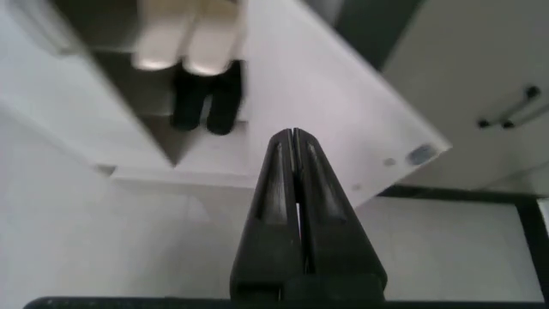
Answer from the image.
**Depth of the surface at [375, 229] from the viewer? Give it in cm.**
Maybe 93.7 centimeters.

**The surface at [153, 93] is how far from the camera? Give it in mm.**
Around 687 millimeters.

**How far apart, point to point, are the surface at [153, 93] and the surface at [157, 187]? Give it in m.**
About 0.357 meters.

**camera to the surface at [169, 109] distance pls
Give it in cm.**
69.0 centimeters.

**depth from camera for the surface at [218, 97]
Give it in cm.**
68.5 centimeters.

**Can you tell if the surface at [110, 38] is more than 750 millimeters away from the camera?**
No.

